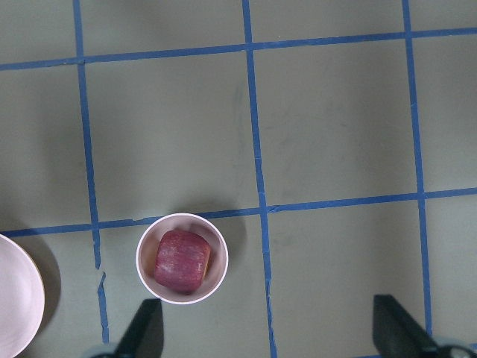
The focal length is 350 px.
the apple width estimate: 68 mm.
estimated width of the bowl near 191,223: 121 mm.
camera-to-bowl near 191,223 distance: 484 mm.
